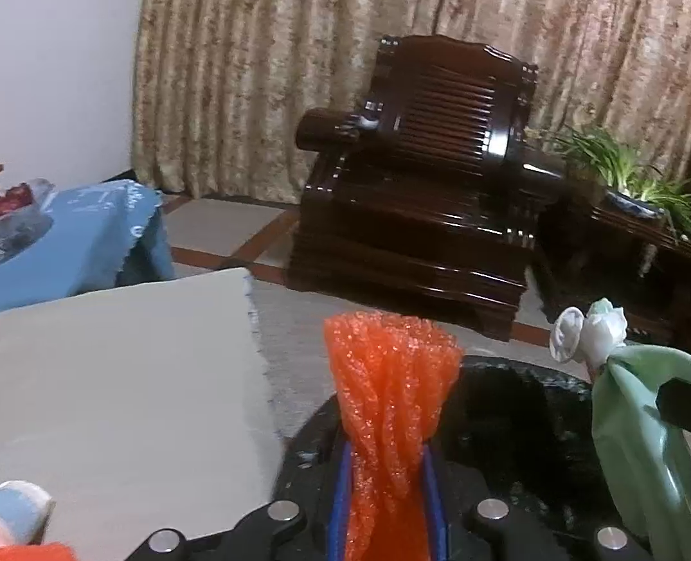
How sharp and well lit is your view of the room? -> The room is lit well enough to make things out, but the image is a bit soft and grainy.
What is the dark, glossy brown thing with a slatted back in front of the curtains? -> It is a large wooden armchair.
Estimate the camera's range to the black bin at x=521, y=404. (in m) Round it. -> 0.3m
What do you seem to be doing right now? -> I seem to be holding a crumpled orange item over a round black container, perhaps to drop it in.
